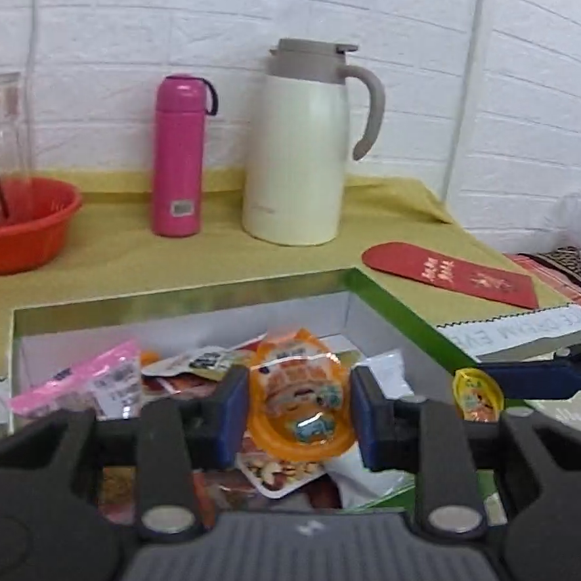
Give your best guess for how wide the pink bottle is. (in m) Tell me briefly.
=> Close to 0.06 metres.
Say which is more distant from the camera: the orange jelly cup or the red envelope. Tell me briefly.
=> The red envelope is further.
the depth at the pink bottle? (in m) Tell me briefly.
=> The camera is 0.56 metres from the pink bottle.
How far away from the viewer does the open green box sit? (in m) Tell me briefly.
=> It's 0.34 metres away.
